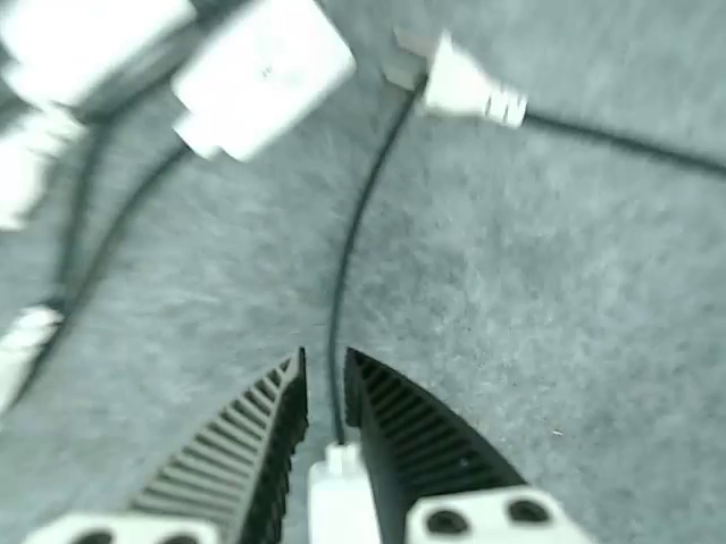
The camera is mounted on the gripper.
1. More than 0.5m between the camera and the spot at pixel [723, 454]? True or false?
false
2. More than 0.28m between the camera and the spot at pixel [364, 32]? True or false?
false
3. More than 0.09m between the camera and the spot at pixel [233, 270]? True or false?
true
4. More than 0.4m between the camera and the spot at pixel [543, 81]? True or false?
false
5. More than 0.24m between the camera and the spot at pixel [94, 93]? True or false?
false
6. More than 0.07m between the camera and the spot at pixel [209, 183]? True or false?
true
